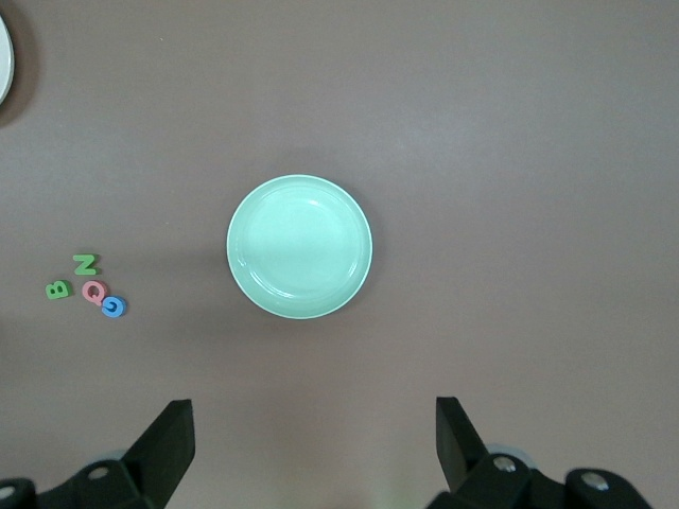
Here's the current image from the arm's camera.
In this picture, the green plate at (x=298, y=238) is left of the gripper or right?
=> left
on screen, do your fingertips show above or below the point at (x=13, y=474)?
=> above
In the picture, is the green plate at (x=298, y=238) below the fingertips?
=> no
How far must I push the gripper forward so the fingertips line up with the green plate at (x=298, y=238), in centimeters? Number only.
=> 42.1
